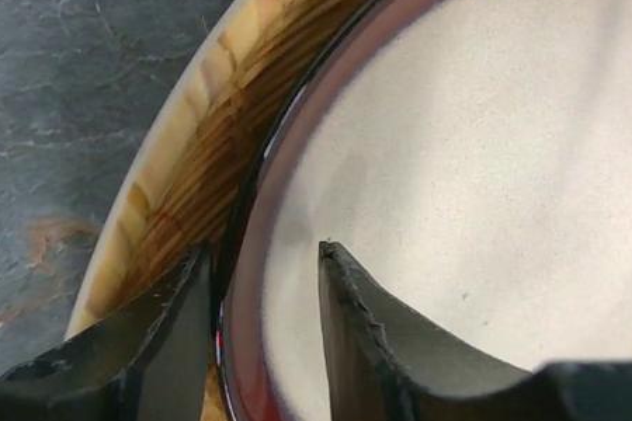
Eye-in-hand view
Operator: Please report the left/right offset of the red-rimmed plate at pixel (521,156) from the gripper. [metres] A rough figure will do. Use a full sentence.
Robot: The sideways correction needed to align the end effector with the red-rimmed plate at pixel (521,156) is 0.08 metres to the right.
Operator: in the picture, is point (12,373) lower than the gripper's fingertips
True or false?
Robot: True.
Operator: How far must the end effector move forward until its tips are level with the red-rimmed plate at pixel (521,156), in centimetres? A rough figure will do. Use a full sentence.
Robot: The forward distance from the fingertips along the approach axis to the red-rimmed plate at pixel (521,156) is 4 centimetres.
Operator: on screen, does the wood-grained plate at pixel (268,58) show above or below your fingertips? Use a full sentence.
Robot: The wood-grained plate at pixel (268,58) appears above the fingertips in the shot.
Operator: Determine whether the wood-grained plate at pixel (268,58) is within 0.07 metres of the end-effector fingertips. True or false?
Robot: true
